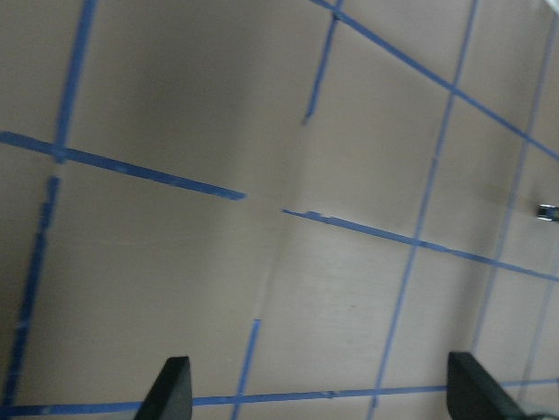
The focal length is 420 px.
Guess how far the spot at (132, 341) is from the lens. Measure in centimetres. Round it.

Approximately 43cm.

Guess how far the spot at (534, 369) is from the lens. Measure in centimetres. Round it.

Approximately 95cm.

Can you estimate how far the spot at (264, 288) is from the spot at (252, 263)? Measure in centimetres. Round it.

Approximately 4cm.

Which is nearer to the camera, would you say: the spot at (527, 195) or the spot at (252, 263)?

The spot at (252, 263).

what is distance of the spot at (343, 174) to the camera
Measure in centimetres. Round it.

Approximately 54cm.

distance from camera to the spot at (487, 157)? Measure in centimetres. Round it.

Approximately 70cm.

